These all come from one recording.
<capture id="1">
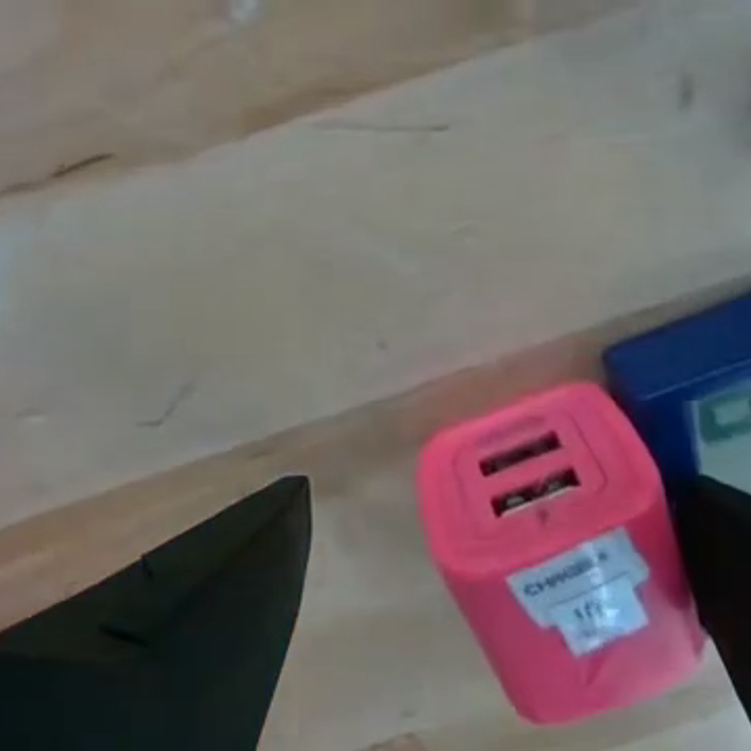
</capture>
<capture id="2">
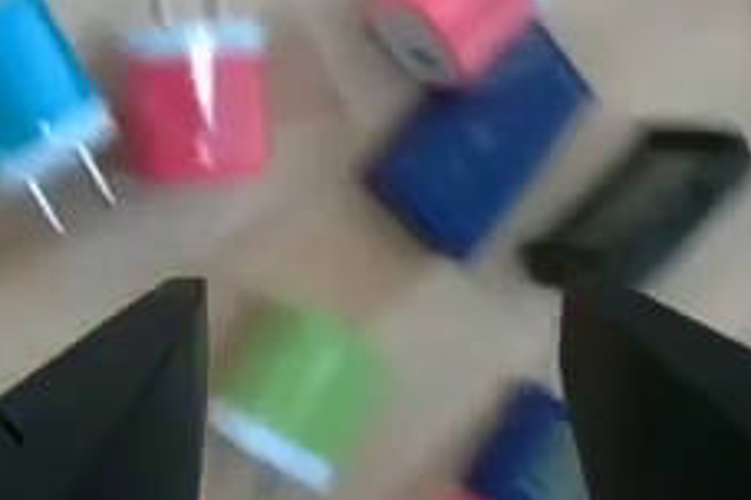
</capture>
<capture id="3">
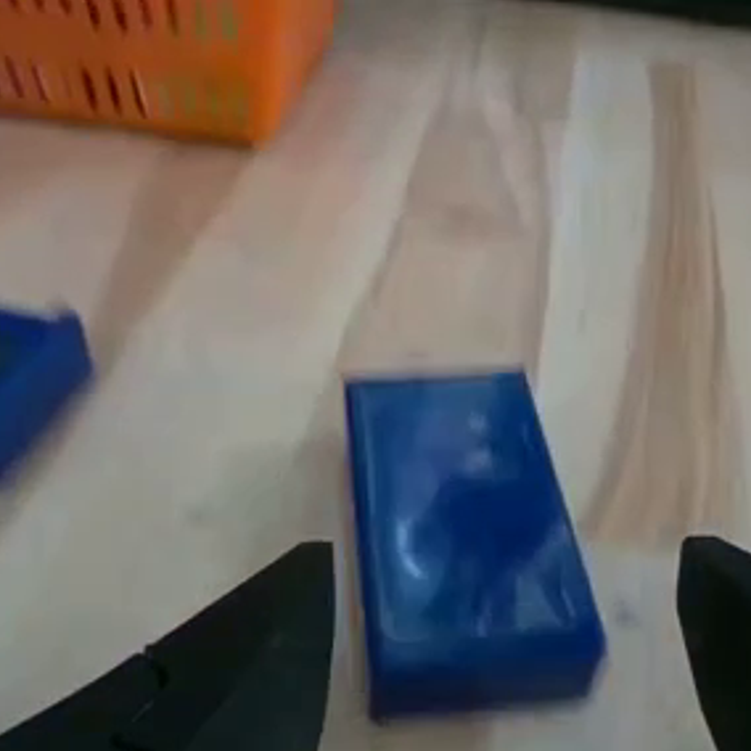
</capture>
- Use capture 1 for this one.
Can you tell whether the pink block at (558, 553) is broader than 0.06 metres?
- no
